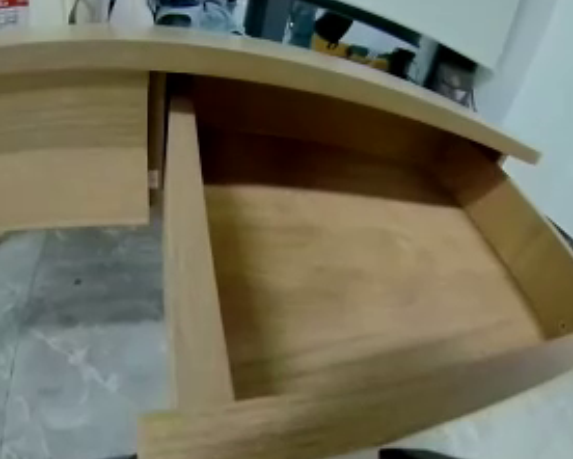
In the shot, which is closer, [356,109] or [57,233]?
[356,109]

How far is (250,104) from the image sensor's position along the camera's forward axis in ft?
0.982

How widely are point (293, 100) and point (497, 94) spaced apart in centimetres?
127.2

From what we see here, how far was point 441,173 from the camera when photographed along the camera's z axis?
1.275ft

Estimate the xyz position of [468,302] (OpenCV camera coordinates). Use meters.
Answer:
(0.152, 0.055, 0.238)

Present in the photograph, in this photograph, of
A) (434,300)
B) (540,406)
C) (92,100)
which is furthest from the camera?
(540,406)

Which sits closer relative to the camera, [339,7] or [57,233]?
[57,233]

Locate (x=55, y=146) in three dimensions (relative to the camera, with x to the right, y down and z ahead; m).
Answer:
(-0.144, -0.059, 0.171)

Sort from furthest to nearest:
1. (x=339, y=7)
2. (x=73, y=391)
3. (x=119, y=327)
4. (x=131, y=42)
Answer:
(x=339, y=7), (x=119, y=327), (x=73, y=391), (x=131, y=42)

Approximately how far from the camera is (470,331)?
21.5 cm

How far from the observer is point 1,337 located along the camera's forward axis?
38.8 cm

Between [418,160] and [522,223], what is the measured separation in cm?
14.9

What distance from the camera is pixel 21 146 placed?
161mm

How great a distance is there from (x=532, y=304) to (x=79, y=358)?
615 millimetres

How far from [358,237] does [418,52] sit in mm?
1574

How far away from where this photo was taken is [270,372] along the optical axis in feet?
0.477

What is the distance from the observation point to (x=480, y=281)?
0.265m

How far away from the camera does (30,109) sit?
0.498 feet

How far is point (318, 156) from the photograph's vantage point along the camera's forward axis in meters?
0.321

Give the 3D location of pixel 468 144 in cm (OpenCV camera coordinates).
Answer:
(21.8, -10.8, 35.9)

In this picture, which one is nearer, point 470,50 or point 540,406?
point 540,406

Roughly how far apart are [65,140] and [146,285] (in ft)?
1.509

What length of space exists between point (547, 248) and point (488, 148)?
132 mm
